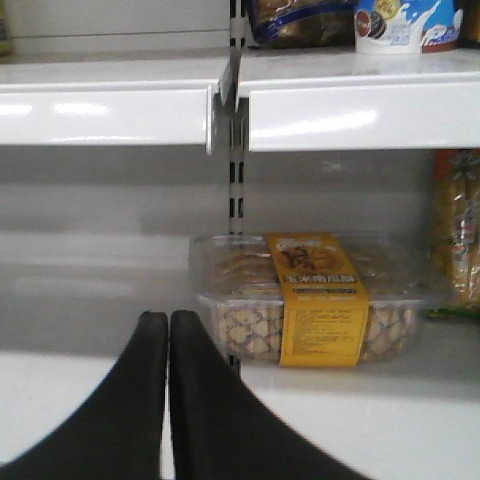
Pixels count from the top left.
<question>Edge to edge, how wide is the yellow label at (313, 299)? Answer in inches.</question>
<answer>2.8 in</answer>
